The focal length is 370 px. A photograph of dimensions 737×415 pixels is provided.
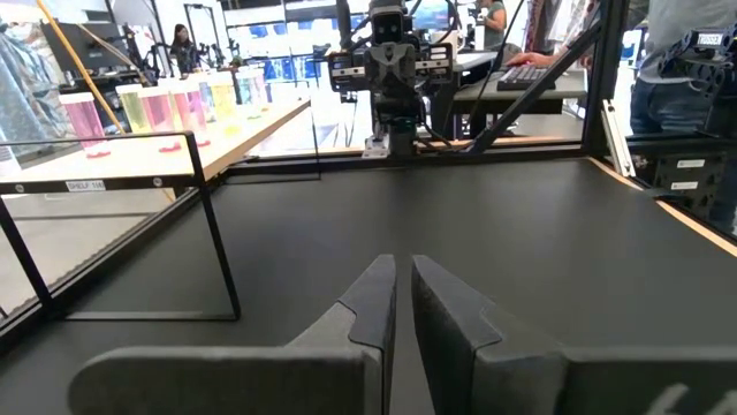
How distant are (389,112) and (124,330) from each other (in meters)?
0.545

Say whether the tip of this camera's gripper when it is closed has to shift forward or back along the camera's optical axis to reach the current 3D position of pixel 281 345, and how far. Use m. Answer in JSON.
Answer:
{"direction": "forward", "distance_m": 0.214}

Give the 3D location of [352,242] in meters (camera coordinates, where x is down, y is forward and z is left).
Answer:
(0.040, 0.482, 0.024)

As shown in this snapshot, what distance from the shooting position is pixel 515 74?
3.869 feet

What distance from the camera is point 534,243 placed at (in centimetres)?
44.1

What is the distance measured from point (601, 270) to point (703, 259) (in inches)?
4.26

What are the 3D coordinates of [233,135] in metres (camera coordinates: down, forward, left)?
(-0.087, 0.427, 0.159)

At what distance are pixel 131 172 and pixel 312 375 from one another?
1.152ft

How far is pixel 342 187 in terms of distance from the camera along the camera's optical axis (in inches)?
26.27

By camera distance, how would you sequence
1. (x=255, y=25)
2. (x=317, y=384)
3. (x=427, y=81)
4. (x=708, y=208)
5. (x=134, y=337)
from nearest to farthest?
(x=317, y=384)
(x=134, y=337)
(x=427, y=81)
(x=708, y=208)
(x=255, y=25)

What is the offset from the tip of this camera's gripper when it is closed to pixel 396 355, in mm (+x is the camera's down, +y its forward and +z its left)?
(98, 193, -10)

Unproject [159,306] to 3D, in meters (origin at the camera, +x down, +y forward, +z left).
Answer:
(0.100, 0.390, 0.224)

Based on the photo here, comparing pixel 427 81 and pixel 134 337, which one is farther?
pixel 427 81

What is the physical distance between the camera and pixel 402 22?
54.7cm

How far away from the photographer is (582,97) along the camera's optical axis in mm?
965

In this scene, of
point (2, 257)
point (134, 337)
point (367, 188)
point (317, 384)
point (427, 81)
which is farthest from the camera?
point (2, 257)

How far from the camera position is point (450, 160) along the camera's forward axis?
73.4 centimetres

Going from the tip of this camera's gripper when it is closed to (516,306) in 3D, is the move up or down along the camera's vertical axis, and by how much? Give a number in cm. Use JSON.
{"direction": "down", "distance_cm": 6.9}

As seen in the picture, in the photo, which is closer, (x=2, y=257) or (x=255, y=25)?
(x=2, y=257)

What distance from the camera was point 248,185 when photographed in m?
0.723

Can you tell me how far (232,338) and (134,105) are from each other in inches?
12.06

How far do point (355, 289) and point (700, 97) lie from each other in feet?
3.008

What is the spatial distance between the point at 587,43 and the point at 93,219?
348.3cm

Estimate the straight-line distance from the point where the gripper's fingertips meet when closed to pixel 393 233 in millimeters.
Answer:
386

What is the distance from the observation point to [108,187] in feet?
1.026

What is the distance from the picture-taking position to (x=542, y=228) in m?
0.471
